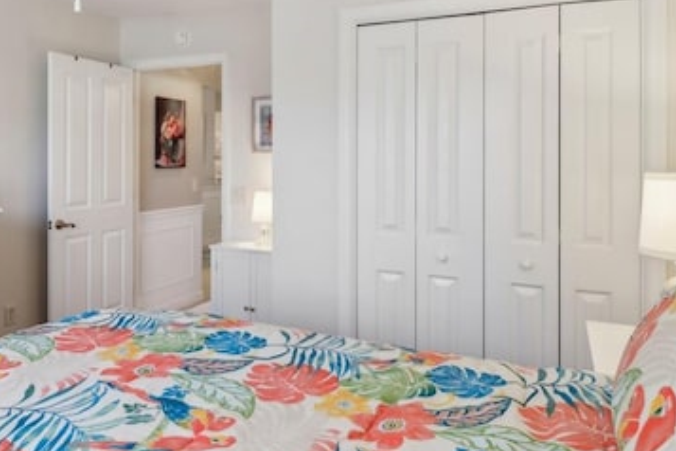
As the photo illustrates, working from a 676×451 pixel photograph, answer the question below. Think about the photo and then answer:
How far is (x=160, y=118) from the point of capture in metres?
5.08

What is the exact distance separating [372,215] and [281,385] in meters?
1.75

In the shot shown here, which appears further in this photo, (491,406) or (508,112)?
(508,112)

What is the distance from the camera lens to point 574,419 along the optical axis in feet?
4.56

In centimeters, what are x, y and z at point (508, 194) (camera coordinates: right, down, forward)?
(79, -16, 294)

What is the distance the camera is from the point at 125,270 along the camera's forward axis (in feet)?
14.5

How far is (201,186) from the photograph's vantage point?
5828 mm

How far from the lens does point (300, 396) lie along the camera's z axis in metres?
1.45

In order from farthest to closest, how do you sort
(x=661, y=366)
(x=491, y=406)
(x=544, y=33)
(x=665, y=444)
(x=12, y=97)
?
(x=12, y=97) → (x=544, y=33) → (x=491, y=406) → (x=661, y=366) → (x=665, y=444)

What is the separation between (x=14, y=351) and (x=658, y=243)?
2010 millimetres

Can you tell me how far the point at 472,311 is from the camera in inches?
120

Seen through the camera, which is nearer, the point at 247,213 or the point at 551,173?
the point at 551,173

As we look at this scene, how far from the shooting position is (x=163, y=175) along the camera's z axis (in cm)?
515

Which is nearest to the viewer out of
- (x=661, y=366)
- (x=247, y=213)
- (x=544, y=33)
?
(x=661, y=366)

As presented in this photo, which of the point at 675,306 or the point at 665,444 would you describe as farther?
the point at 675,306

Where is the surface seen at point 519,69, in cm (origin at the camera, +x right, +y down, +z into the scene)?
(84, -75, 286)

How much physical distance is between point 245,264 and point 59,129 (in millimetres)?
1587

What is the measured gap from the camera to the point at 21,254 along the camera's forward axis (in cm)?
371

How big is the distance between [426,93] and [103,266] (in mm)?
2657

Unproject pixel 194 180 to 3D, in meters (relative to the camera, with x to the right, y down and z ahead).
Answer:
(-1.44, -0.44, 5.63)

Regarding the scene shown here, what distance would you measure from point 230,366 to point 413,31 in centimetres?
207

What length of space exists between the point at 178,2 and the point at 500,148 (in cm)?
251

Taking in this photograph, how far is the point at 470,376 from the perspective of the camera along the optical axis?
5.43 ft
